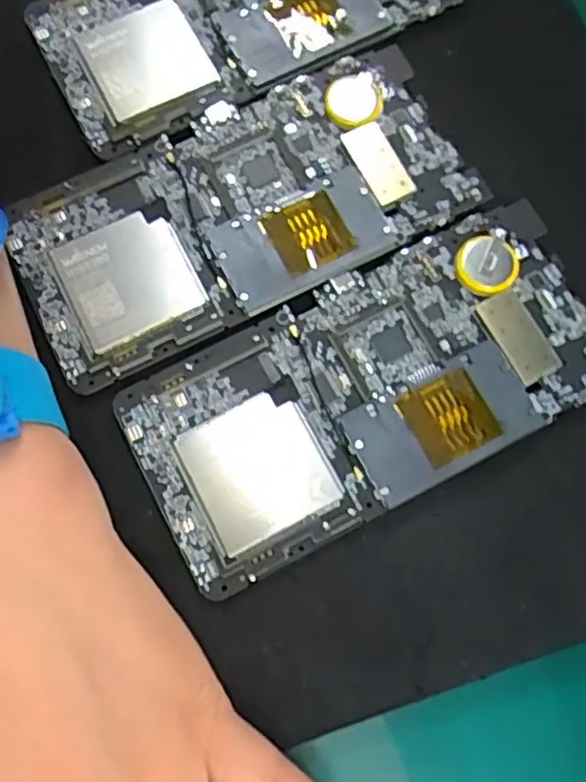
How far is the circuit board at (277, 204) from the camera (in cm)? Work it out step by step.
Edge pixels: (33, 308), (428, 116)
Physical size ≈ 14.8 cm
Size in the image = √((428 − 33)² + (308 − 116)²) = 439 px
Focal length ≈ 670 px
Distance = focal length × physical size / size in the image = 670 × 14.8 / 439 = 22.6 cm
